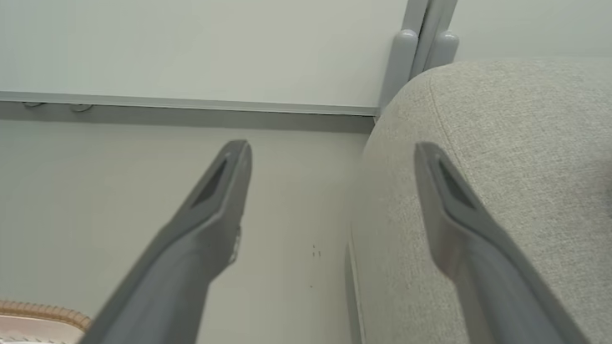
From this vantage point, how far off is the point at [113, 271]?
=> Approximately 565 mm.
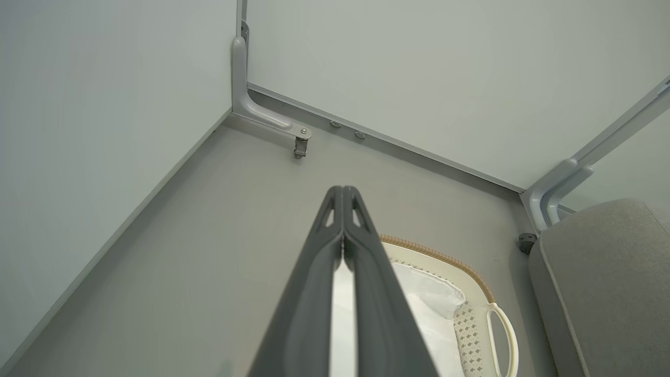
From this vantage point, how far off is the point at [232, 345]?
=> Approximately 397 mm.
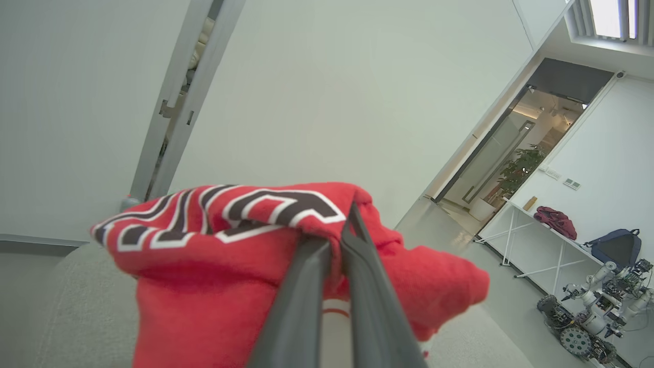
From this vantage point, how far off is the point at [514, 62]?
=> Approximately 959 mm.
